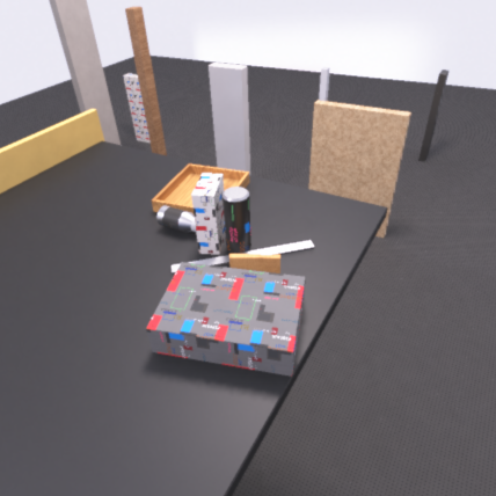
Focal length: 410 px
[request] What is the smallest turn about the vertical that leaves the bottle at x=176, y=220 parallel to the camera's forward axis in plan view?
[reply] around 61 degrees
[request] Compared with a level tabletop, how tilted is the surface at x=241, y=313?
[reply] around 0 degrees
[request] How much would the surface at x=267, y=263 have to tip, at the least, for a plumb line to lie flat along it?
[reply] around 2 degrees
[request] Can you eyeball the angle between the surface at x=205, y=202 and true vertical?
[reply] around 1 degree
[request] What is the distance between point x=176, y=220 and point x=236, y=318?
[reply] around 34 cm
